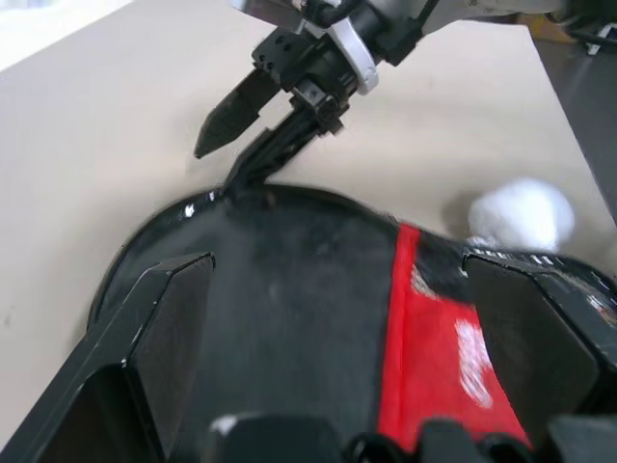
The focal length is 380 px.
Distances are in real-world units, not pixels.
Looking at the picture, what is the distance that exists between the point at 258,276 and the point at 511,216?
0.555 feet

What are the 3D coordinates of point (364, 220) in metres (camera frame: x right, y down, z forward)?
(0.040, -0.009, 0.270)

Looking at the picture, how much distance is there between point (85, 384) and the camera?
5.5cm

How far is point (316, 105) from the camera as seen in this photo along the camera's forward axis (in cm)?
22.8

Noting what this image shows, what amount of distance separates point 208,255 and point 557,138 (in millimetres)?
392

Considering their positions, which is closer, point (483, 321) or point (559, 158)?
point (483, 321)

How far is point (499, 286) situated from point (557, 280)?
1.4 cm

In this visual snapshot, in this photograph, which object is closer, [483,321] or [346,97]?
[483,321]

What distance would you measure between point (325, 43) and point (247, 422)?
22.0 cm

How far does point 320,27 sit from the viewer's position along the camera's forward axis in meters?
0.215

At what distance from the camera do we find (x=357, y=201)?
11.12 inches

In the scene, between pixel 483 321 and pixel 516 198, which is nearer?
pixel 483 321

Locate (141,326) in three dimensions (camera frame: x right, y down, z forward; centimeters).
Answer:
(-2.8, 1.6, 6.3)

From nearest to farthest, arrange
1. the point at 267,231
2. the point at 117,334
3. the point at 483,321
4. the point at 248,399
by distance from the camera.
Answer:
the point at 117,334 < the point at 483,321 < the point at 248,399 < the point at 267,231

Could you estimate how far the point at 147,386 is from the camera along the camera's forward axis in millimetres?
62

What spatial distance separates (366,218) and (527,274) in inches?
7.59

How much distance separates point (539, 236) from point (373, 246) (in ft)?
0.341

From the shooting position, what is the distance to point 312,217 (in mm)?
272

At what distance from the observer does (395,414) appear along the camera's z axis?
0.184 meters

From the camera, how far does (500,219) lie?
0.251 metres

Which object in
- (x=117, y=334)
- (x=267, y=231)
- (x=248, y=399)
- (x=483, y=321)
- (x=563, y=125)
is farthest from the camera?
(x=563, y=125)

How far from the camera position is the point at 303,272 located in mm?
245

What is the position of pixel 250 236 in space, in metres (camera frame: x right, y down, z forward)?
(-0.040, 0.003, 0.263)
